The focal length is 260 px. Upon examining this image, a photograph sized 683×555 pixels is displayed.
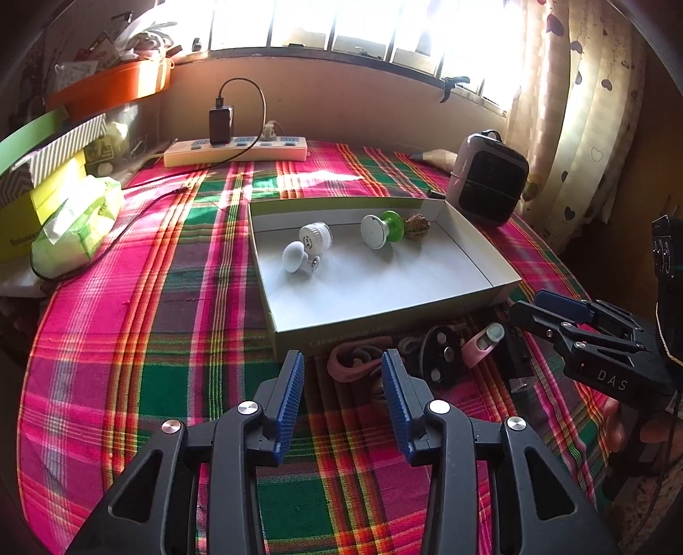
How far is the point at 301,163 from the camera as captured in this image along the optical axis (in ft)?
1.278

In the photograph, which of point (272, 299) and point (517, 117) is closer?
point (272, 299)

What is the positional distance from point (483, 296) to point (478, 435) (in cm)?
16.5

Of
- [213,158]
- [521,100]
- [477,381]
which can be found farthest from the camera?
[521,100]

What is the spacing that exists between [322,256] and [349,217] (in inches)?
2.57

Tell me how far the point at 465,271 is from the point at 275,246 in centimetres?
20.0

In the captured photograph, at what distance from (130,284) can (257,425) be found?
0.645 feet

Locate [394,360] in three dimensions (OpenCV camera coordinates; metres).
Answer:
(0.022, 0.029, 0.106)

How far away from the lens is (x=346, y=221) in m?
0.277

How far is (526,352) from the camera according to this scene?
174 millimetres

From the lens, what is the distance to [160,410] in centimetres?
12.2

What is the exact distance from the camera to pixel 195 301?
0.182 meters

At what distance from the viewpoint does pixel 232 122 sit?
351 mm

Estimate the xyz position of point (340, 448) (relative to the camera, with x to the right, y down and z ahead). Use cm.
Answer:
(0.0, 9.1, 13.2)

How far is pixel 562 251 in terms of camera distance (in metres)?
0.749

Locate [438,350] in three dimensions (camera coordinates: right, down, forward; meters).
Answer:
(0.066, 0.041, 0.167)

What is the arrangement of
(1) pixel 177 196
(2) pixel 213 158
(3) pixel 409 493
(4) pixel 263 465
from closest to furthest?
(4) pixel 263 465, (3) pixel 409 493, (1) pixel 177 196, (2) pixel 213 158

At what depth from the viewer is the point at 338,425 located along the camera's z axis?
0.142 m

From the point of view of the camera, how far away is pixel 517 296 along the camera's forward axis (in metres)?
0.258

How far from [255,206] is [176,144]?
32.2 centimetres

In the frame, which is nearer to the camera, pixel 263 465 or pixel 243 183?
pixel 263 465

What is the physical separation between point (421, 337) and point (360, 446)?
8.9 centimetres
